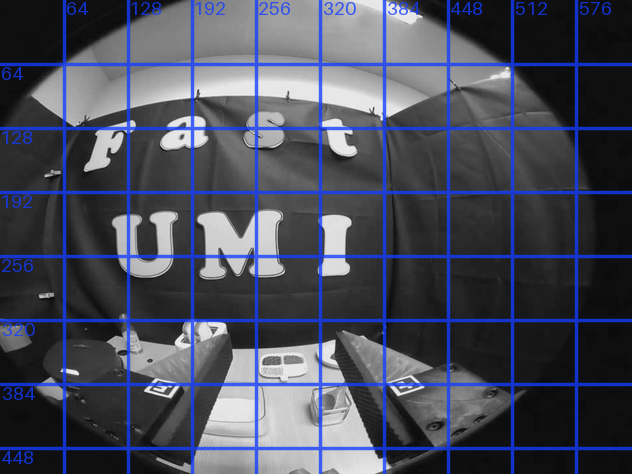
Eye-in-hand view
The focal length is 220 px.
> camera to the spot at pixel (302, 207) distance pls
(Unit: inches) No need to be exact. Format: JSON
{"result_in": 36}
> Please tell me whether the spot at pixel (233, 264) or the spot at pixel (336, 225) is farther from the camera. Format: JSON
{"result": "spot at pixel (336, 225)"}
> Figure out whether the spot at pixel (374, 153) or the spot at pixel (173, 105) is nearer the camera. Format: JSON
{"result": "spot at pixel (173, 105)"}
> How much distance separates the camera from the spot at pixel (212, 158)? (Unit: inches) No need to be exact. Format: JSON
{"result_in": 31}
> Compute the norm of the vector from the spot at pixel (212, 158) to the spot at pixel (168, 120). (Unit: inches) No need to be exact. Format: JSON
{"result_in": 15}
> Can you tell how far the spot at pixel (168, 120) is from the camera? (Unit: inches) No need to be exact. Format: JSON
{"result_in": 27}
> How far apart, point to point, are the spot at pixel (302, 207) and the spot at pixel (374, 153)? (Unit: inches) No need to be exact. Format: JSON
{"result_in": 24}
